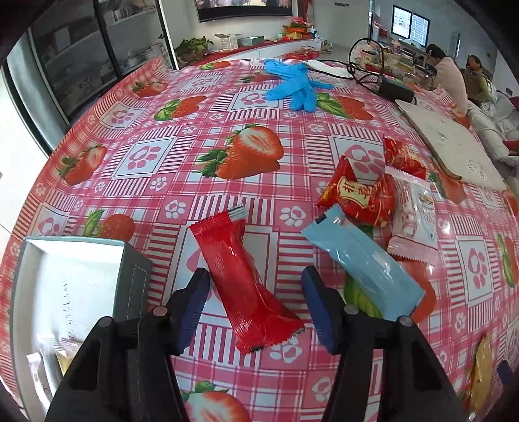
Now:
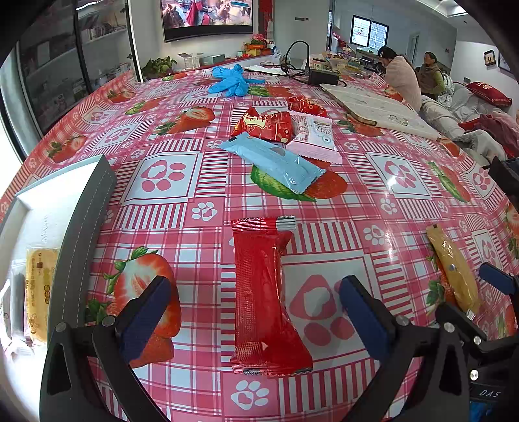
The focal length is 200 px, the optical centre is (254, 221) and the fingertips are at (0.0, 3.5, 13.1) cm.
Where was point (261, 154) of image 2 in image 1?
[366, 269]
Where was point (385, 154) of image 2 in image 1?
[469, 236]
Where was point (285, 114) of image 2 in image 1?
[388, 180]
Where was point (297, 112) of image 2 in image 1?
[398, 171]
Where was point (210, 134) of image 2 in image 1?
[282, 191]
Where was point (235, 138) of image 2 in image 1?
[325, 216]
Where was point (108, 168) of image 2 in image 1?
[138, 255]
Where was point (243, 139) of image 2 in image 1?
[337, 225]
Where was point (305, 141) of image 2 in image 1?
[411, 238]
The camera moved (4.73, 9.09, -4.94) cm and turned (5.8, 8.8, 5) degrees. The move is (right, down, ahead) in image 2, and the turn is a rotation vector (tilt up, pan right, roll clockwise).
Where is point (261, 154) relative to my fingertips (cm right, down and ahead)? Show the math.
Match in image 1: (366, 269)
Lens distortion: noticeable, but triangulation still works here
Corrected for the turn = (366, 269) rotated by (-5.8, -8.8, -5) degrees = (335, 278)
Disparity in y = 278 - 154 = 124 px
Pixels from centre = 278 - 221 = 57 px
Depth = (focal length * move down - pixels from centre * move ahead) / disparity = (200 * 9.09 - 57 * (-4.94)) / 124 = (1818 - (-281.58)) / 124 = 2099.58 / 124 = 16.9 cm
Right of the camera ~ 0.6 cm
Down from the camera ~ -5.9 cm
Offset = (right, down, depth) - fingertips = (0.6, -5.9, 16.9) - (0.0, 3.5, 13.1) = (0.6, -9.4, 3.8) cm
Between the fingers? no
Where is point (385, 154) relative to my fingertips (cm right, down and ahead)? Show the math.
Match in image 1: (469, 236)
Lens distortion: too large to triangulate
Depth by eye ~ 19.5 cm
Right of the camera ~ 15.9 cm
Down from the camera ~ -8.2 cm
Offset = (right, down, depth) - fingertips = (15.9, -8.2, 19.5) - (0.0, 3.5, 13.1) = (15.9, -11.7, 6.4) cm
Between the fingers? no
